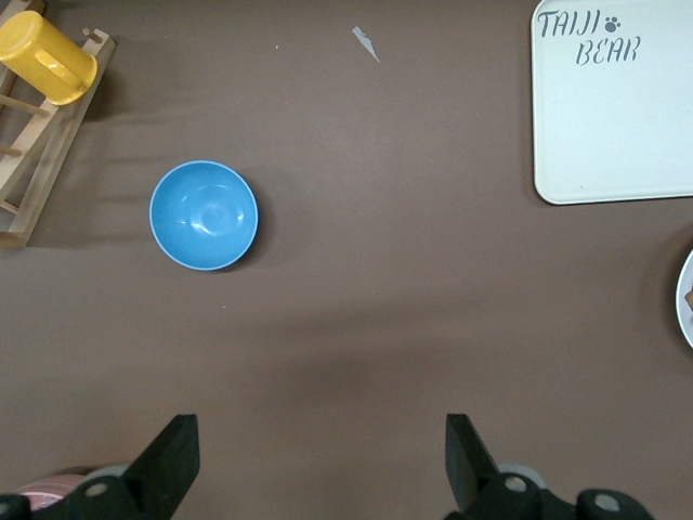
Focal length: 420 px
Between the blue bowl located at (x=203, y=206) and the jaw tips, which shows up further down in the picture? The jaw tips
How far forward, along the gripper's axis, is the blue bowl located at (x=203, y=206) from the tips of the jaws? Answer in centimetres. 39.4 cm
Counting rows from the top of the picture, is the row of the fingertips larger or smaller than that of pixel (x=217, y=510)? Smaller
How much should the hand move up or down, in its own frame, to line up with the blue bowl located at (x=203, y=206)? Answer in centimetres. Up by 10.5 cm
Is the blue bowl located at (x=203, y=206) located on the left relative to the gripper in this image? Yes
